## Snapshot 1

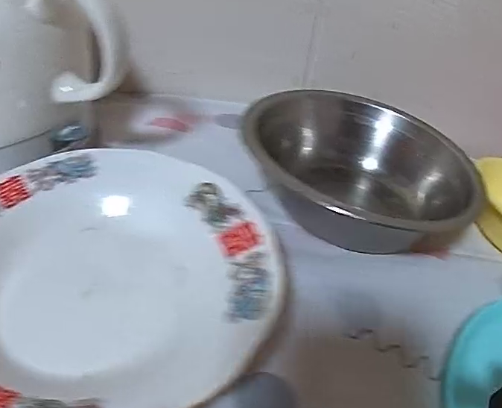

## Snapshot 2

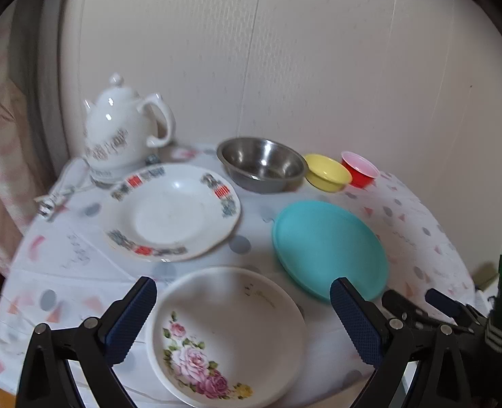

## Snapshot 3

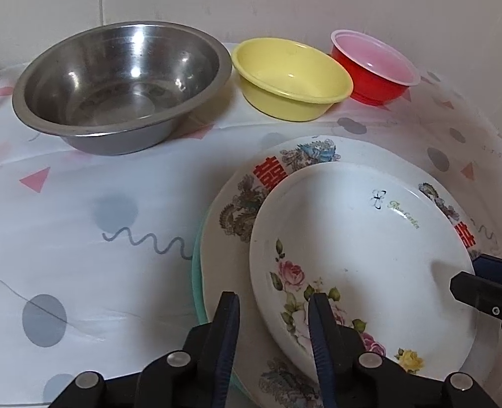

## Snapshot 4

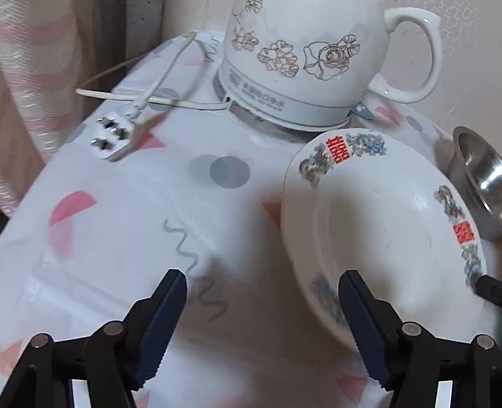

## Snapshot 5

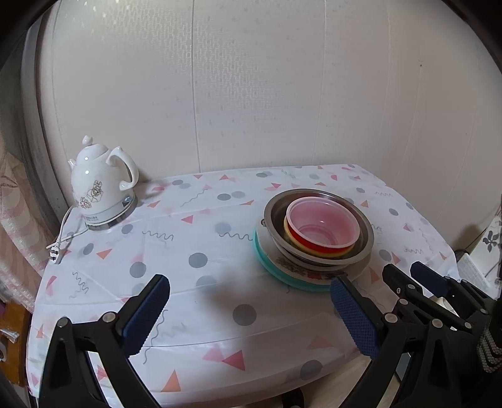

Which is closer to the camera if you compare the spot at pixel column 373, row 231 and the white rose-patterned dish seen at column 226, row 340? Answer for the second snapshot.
The white rose-patterned dish seen at column 226, row 340.
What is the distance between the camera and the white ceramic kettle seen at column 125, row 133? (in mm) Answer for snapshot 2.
282 millimetres.
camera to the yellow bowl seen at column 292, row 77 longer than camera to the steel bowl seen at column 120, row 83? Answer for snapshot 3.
Yes.
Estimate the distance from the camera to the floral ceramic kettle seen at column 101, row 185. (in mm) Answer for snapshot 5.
297 millimetres.
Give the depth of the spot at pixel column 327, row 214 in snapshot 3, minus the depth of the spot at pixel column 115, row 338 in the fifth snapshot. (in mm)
145 millimetres.
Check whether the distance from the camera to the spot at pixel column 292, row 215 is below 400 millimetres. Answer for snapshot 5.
Yes.
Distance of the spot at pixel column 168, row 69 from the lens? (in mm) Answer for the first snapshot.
428 millimetres.
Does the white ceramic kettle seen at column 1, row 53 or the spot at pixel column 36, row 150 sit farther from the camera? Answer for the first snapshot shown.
The spot at pixel column 36, row 150.
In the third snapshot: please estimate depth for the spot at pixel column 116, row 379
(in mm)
71 millimetres.
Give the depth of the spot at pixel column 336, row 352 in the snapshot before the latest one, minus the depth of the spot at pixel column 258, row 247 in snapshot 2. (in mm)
-129 millimetres.
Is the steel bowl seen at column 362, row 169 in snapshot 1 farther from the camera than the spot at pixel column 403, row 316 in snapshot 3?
Yes.
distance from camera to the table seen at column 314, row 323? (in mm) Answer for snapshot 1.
244 millimetres.
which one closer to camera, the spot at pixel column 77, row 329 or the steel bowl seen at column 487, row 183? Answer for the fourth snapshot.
The spot at pixel column 77, row 329.
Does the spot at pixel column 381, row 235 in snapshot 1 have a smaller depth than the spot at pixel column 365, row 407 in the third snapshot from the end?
No.
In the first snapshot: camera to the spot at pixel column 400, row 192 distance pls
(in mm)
360 millimetres.
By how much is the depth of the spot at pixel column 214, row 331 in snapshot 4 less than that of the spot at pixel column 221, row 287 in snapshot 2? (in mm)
65 millimetres.
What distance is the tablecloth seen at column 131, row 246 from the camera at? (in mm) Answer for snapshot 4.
162 millimetres.
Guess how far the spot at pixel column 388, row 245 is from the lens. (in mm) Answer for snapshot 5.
329 millimetres.
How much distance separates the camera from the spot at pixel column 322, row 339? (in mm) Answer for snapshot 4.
155 millimetres.
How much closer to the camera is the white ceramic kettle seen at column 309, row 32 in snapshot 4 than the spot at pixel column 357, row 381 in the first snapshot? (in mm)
54 millimetres.
